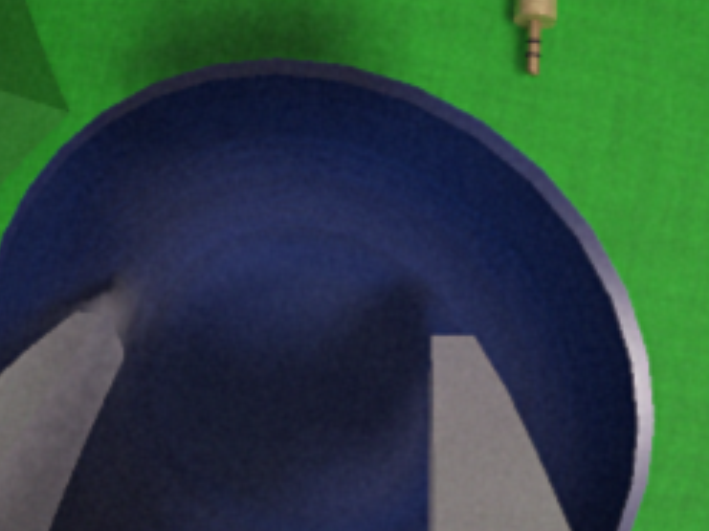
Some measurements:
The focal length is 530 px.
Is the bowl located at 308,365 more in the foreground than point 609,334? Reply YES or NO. NO.
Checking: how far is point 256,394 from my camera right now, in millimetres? Approximately 130 millimetres.
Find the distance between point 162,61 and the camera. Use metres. Approximately 0.133 metres.
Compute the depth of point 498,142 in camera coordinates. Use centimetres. Approximately 8.4 centimetres.
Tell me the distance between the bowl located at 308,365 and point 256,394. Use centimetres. Approximately 1.6 centimetres.
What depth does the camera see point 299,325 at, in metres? Approximately 0.126 metres.
